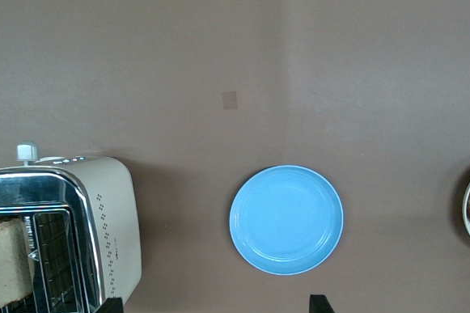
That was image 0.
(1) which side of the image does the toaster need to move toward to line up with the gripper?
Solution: Right.
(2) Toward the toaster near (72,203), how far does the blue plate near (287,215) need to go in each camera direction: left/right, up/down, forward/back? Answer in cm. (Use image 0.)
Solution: Left by 28.4 cm, then up by 3.3 cm, then back by 18.7 cm.
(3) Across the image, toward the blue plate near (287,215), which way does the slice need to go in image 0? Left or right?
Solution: Right.
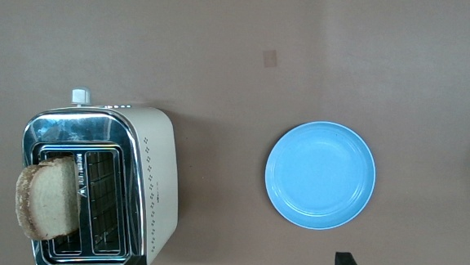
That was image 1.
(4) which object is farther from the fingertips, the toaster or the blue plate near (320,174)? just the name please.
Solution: The blue plate.
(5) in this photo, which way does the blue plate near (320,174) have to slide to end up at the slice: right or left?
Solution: Left.
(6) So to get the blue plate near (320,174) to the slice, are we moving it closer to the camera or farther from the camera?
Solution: Closer.
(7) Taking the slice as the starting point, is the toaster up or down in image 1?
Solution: Up.
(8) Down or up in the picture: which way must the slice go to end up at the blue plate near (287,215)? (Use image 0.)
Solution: Up.
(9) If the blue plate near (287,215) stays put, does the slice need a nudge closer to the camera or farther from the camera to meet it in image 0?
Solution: Farther.
